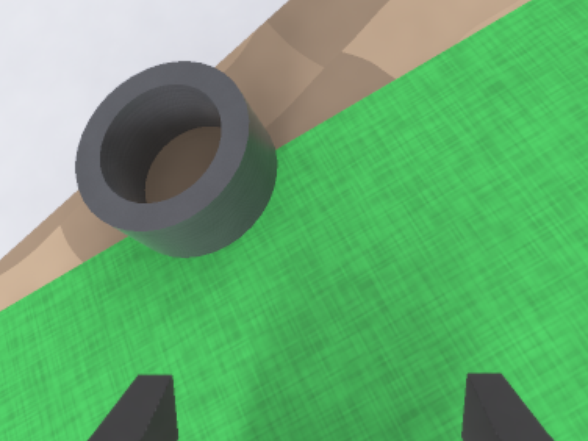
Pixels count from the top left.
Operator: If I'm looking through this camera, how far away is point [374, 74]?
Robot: 13.4 inches or so.
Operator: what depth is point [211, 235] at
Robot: 12.1 inches.
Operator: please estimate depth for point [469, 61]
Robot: Maybe 12.7 inches.
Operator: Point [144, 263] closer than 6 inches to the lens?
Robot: No
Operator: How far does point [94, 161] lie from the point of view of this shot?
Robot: 12.5 inches from the camera.
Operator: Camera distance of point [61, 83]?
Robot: 58.7 inches from the camera.
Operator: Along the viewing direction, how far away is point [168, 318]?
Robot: About 12.6 inches from the camera.
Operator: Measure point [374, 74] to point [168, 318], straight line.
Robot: Approximately 7.8 inches.
